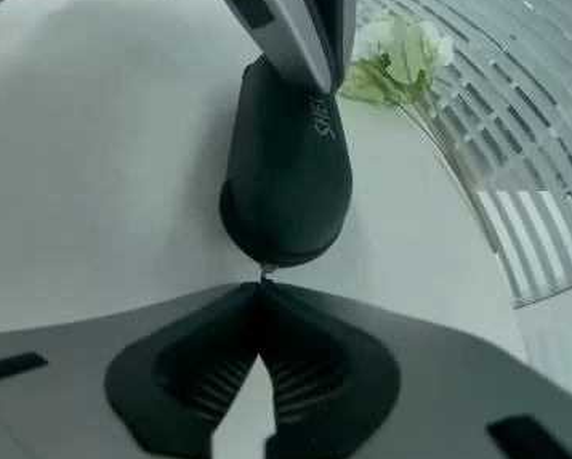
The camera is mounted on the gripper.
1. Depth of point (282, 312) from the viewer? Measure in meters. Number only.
0.099
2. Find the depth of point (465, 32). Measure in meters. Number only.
0.228
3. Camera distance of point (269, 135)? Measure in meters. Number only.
0.106
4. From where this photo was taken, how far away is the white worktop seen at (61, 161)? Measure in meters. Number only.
0.099
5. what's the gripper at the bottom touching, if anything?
the zipper pull on a dark case
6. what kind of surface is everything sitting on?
a plain white tabletop
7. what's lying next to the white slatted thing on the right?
White flowers with green leaves and long stems are lying next to it.
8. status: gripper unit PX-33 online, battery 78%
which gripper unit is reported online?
The unit reported online is PX-33.
